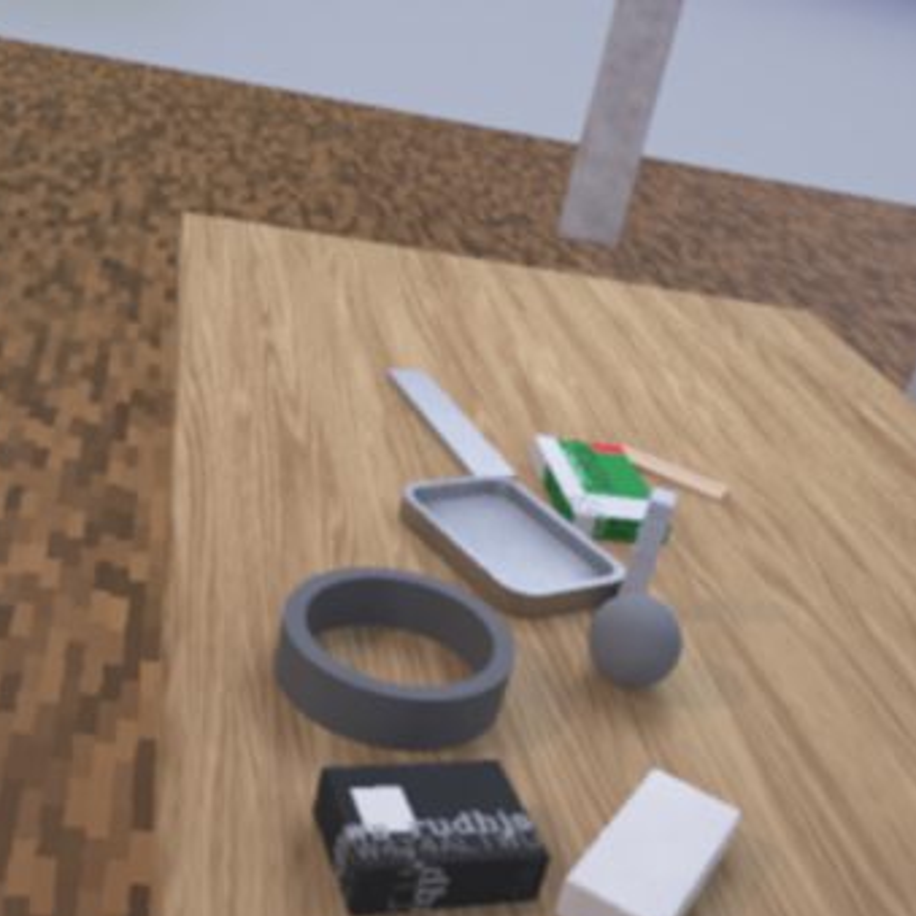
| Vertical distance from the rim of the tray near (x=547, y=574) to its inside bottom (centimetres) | 0.9 centimetres |
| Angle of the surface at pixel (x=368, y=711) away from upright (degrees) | 0° |
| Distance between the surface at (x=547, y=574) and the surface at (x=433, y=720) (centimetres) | 15.6 centimetres |
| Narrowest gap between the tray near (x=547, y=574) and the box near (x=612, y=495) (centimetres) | 1.0 centimetres |
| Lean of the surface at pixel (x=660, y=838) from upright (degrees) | 90° |
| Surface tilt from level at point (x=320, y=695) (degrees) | 90° |
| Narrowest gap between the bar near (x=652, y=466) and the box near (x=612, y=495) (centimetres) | 0.7 centimetres |
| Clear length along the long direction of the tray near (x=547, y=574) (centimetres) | 9.7 centimetres |
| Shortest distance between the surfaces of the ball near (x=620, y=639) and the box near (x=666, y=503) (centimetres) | 3.4 centimetres |
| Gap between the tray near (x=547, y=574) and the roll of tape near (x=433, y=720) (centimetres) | 3.6 centimetres |
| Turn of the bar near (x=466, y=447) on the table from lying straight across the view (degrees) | 67° |
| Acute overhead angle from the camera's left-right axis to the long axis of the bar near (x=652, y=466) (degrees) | 29° |
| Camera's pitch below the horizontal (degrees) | 24° |
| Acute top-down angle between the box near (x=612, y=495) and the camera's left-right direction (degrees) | 79° |
